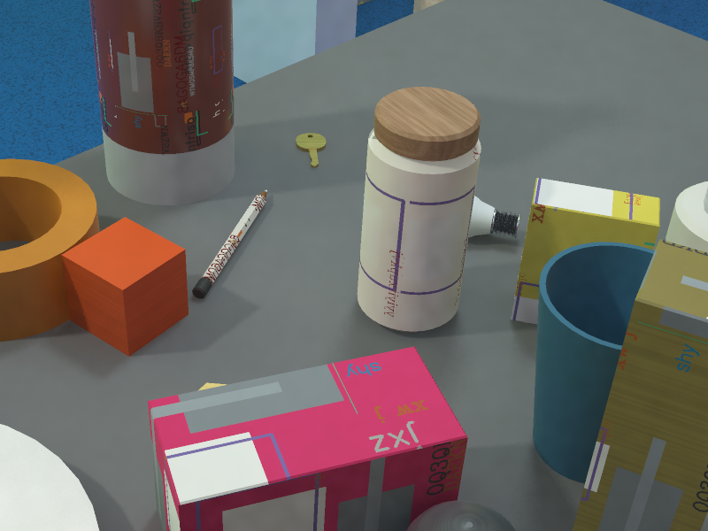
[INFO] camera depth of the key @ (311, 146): 79 cm
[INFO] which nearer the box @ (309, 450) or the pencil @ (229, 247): the box
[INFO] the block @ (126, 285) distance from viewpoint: 59 cm
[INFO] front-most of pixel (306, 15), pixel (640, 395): pixel (640, 395)
